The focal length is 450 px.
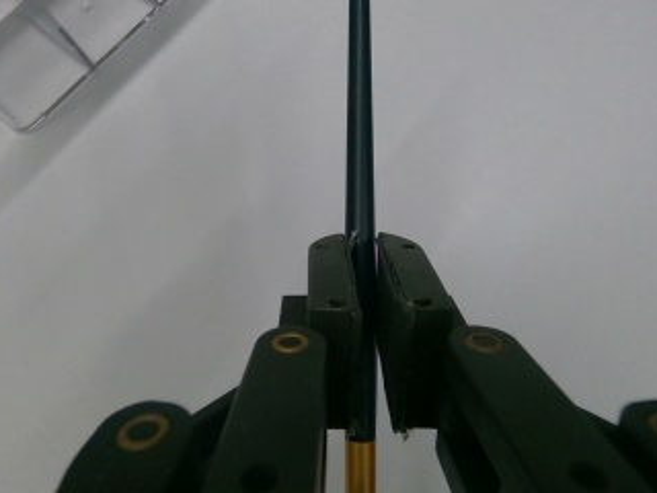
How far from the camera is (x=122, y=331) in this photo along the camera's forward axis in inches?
6.59

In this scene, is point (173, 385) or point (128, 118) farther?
point (128, 118)

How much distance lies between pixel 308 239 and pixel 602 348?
0.112 m

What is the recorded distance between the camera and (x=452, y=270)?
168 millimetres

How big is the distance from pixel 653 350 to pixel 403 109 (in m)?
0.128

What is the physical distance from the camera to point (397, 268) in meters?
0.088

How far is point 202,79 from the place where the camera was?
19.5 centimetres

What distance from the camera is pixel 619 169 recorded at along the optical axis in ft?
0.574

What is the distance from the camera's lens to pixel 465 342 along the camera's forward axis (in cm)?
7.2

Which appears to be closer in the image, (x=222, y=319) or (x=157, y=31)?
(x=222, y=319)

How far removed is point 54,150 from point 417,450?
7.47 inches

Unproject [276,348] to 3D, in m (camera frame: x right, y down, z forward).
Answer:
(-0.008, 0.016, 0.071)

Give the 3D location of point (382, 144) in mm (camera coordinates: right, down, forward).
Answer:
(22, -42, 183)

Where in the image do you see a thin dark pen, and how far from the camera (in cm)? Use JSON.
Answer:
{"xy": [360, 132], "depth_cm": 9.4}

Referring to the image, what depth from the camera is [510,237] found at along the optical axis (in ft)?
0.558

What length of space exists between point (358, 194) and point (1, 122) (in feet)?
0.618

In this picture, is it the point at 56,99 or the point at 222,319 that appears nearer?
the point at 222,319

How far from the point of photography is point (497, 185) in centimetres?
17.6
